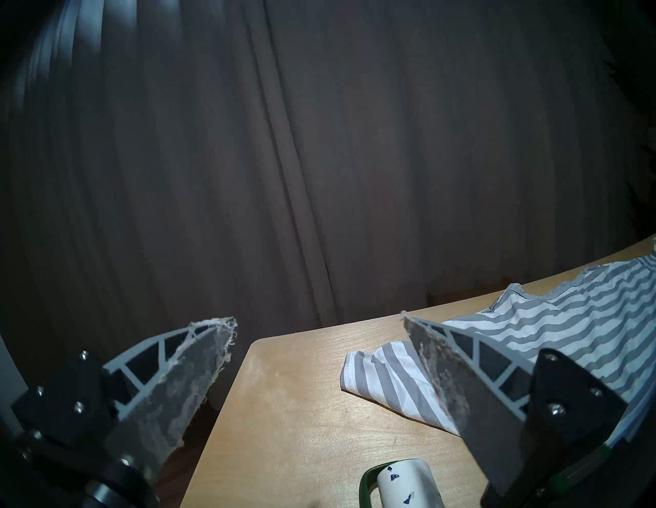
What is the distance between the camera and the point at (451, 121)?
89 centimetres
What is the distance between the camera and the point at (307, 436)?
26 centimetres
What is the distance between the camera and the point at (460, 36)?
79 centimetres
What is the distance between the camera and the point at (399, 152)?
92 centimetres
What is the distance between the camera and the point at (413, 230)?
100 centimetres
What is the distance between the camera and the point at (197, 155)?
92 centimetres
